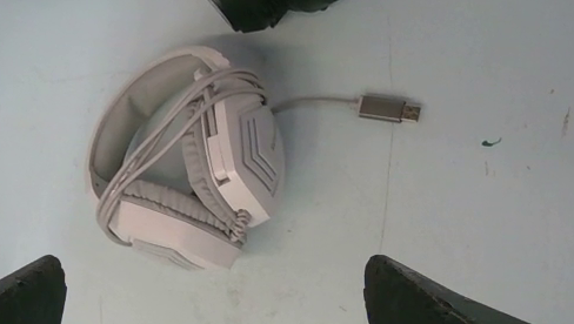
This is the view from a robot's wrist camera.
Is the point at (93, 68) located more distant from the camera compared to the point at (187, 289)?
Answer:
yes
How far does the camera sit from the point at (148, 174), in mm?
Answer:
397 mm
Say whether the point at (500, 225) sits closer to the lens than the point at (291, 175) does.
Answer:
yes
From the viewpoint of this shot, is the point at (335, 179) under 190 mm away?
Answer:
no
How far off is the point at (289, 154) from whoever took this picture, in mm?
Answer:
441 mm
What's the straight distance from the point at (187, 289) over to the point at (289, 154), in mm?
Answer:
151 mm
